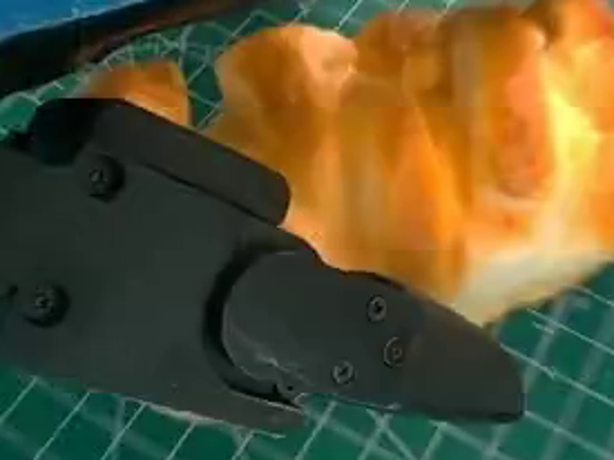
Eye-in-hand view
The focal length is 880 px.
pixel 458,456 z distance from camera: 15.6 cm.
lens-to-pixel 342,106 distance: 14.1 cm.
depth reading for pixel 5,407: 16.5 cm.
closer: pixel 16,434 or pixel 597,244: Pixel 597,244.
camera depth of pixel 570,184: 13.6 cm.
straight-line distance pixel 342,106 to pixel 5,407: 8.1 cm.
